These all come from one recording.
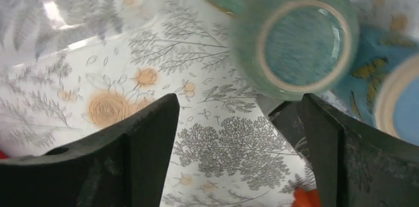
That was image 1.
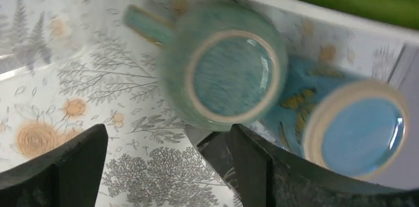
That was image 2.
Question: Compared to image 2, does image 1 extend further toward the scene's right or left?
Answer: Left

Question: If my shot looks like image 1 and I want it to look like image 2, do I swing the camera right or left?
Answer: Right

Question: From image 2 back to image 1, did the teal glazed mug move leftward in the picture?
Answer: No

